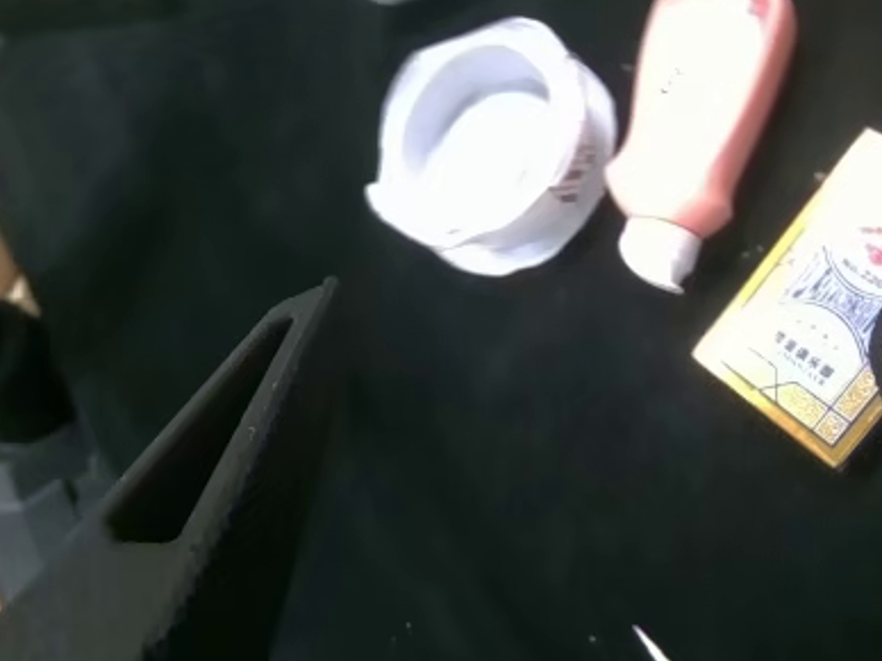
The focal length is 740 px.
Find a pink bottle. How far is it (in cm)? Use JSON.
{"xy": [719, 44], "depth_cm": 25.7}
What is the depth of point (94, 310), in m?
0.464
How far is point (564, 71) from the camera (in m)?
0.283
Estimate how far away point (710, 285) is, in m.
0.274
